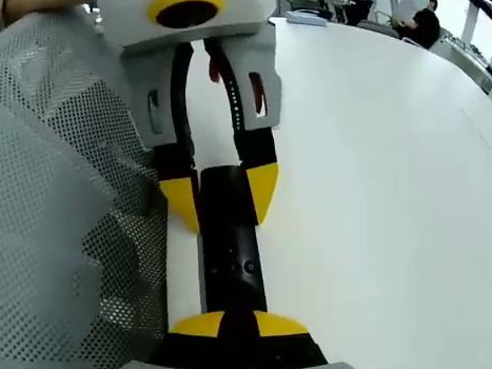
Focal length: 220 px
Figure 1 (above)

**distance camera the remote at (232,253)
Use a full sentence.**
The depth of the remote at (232,253) is 14 centimetres.

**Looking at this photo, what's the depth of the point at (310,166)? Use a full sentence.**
The estimated depth of the point at (310,166) from the camera is 20 centimetres.

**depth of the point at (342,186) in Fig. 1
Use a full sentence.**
The range from the camera to the point at (342,186) in Fig. 1 is 19 centimetres.

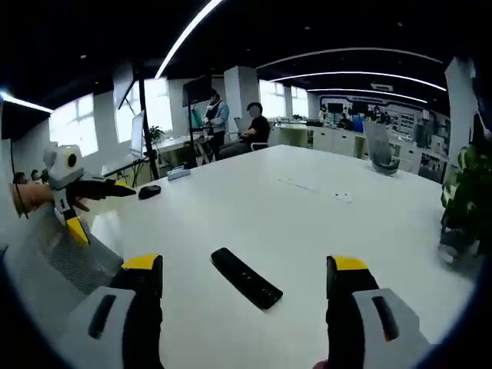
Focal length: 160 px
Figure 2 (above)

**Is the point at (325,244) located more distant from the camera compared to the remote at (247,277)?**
yes

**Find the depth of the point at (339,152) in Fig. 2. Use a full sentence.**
The distance from the camera to the point at (339,152) in Fig. 2 is 228 centimetres.

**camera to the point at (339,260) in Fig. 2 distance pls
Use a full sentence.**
From where the picture was taken, the point at (339,260) in Fig. 2 is about 9 centimetres away.

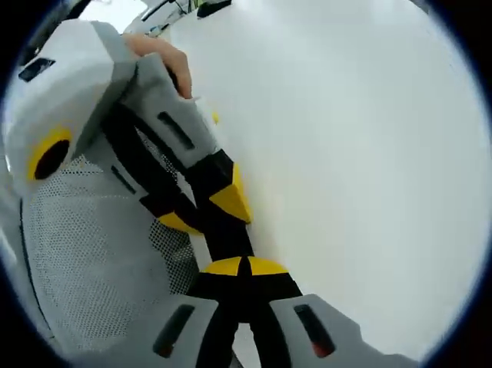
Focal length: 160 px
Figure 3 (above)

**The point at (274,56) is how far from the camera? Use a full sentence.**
The estimated depth of the point at (274,56) from the camera is 15 centimetres.

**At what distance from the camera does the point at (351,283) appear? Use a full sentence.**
The point at (351,283) lies at roughly 10 centimetres from the camera.

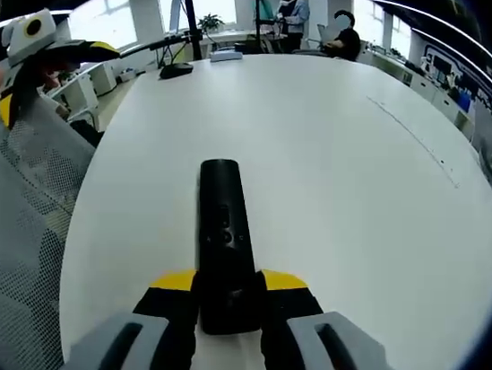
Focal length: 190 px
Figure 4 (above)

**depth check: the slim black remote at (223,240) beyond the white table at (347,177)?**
no

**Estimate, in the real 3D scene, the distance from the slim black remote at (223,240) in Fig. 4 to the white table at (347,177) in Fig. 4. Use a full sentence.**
The distance from the slim black remote at (223,240) in Fig. 4 to the white table at (347,177) in Fig. 4 is 15 centimetres.

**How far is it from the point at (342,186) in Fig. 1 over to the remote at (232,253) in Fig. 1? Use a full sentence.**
A string stretched from the point at (342,186) in Fig. 1 to the remote at (232,253) in Fig. 1 would measure 12 centimetres.

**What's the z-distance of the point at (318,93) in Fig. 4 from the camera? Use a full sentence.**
The distance between the camera and the point at (318,93) in Fig. 4 comes out to 34 centimetres.

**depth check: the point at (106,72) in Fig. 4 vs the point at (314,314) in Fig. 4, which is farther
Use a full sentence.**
When the point at (106,72) in Fig. 4 and the point at (314,314) in Fig. 4 are compared by camera distance, the farther is the point at (106,72) in Fig. 4.

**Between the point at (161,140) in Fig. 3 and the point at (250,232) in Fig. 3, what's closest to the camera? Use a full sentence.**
The point at (161,140) in Fig. 3 and the point at (250,232) in Fig. 3 differ in depth, and the closer of them is the point at (161,140) in Fig. 3.

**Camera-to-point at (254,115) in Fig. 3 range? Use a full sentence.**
The depth of the point at (254,115) in Fig. 3 is 16 centimetres.

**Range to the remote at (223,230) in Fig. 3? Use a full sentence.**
By my estimate, the remote at (223,230) in Fig. 3 is 14 centimetres from the camera.

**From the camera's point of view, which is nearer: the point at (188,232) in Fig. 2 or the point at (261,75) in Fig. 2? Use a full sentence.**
For the point at (188,232) in Fig. 2 versus the point at (261,75) in Fig. 2, closer to the camera is the point at (188,232) in Fig. 2.

